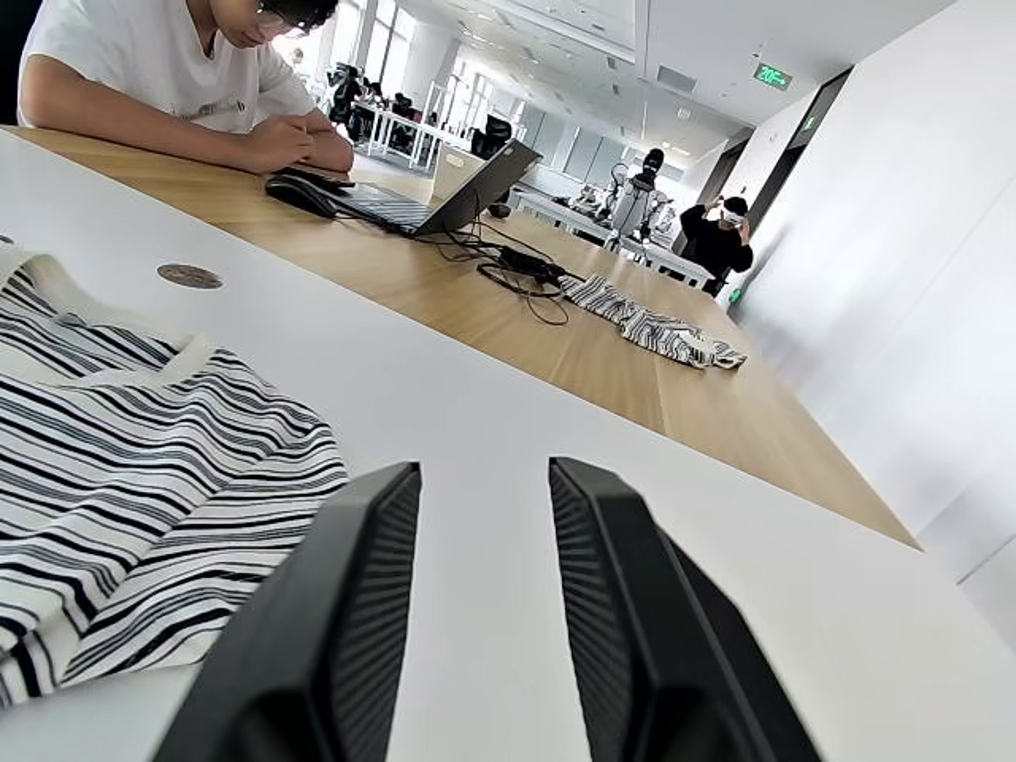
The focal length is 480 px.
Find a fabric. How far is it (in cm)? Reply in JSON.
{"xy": [661, 334], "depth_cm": 74.7}
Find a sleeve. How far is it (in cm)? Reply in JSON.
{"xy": [283, 94], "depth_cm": 85.2}
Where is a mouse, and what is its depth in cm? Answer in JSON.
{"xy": [294, 191], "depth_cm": 67.2}
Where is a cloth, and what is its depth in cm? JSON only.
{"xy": [135, 46], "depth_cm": 64.3}
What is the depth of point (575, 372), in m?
0.521
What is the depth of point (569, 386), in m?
0.480
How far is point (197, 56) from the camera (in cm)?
71.0
